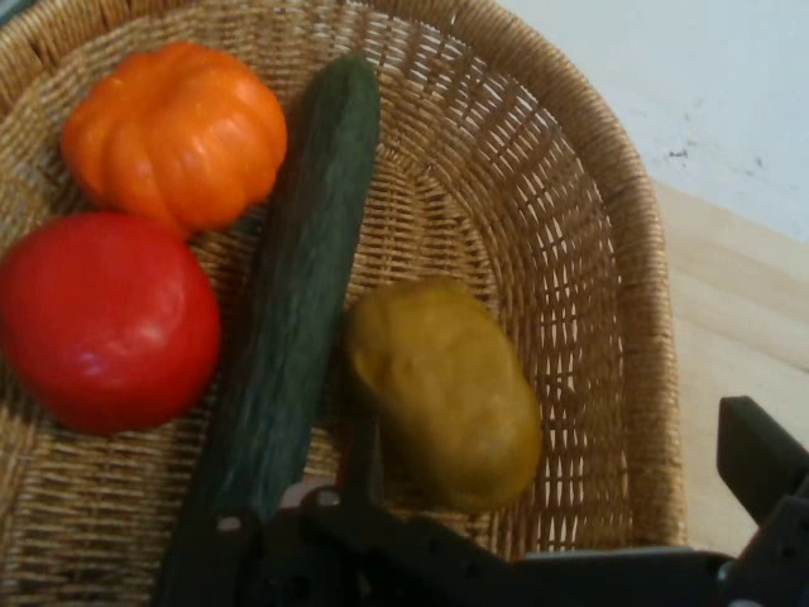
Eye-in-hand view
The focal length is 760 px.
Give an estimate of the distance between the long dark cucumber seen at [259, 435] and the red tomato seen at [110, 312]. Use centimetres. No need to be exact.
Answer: It comes to 6 centimetres.
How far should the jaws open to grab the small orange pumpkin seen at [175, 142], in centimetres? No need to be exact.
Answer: Roughly 8 centimetres.
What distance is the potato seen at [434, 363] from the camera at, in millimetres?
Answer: Maybe 265 millimetres.
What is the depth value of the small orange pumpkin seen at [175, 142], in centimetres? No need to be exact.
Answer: 27 centimetres from the camera.
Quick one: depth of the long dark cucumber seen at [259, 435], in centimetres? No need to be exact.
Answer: Depth: 25 centimetres.
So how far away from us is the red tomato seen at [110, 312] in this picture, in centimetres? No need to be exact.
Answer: 24 centimetres or so.
